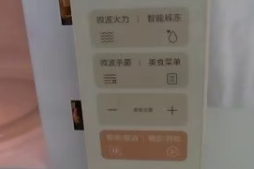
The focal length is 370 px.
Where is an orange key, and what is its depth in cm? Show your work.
Position in the image: (143, 146)
Endpoints: (100, 144), (186, 146)
Apparent size = sqrt((186 - 100)^2 + (146 - 144)^2) = 86 px
True size: about 5.8 cm
Distance = focal length * true size / apparent size = 370 * 5.8 / 86 = 25.0 cm
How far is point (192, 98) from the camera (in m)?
0.229
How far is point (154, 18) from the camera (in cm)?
21.2
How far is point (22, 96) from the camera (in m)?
0.446
